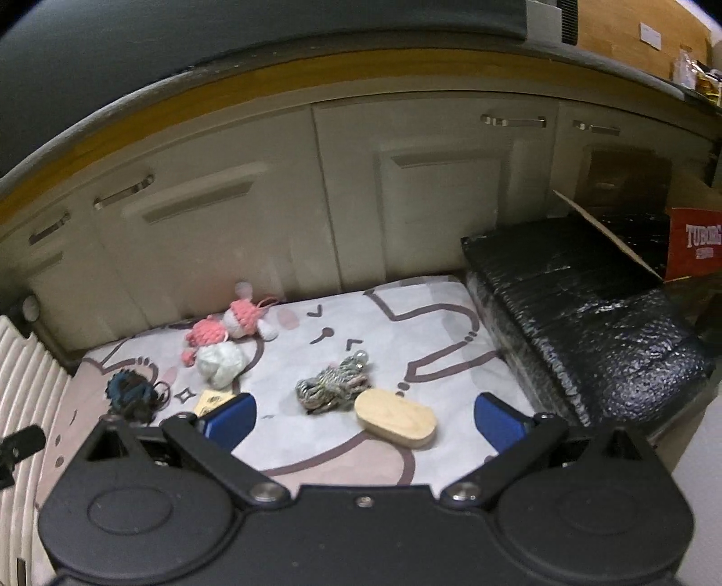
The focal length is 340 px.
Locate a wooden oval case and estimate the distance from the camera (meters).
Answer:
(396, 417), 0.338 meters

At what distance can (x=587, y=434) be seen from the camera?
0.246 ft

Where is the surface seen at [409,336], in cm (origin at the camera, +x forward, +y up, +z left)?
(44.9, -3.2, -5.6)

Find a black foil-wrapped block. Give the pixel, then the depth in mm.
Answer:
(582,325), 324 mm

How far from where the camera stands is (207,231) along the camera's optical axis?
41.2cm

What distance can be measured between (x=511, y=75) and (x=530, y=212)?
23.4 cm

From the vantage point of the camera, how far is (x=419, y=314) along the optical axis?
1.558 ft

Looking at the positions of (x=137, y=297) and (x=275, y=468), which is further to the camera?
(x=137, y=297)

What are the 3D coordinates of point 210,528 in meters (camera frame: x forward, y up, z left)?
(0.042, -0.035, 0.026)

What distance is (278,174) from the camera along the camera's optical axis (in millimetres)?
382

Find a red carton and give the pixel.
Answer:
(695, 248)

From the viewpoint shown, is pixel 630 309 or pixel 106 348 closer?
pixel 630 309

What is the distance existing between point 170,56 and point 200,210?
21.2cm

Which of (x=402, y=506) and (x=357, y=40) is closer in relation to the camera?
(x=402, y=506)

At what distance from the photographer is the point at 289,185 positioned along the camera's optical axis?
0.396 metres

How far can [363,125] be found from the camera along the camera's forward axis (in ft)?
1.170

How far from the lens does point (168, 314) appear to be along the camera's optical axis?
492 mm

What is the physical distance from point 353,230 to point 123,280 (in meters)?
0.373

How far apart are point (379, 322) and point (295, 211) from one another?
7.54 inches

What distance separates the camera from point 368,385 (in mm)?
390
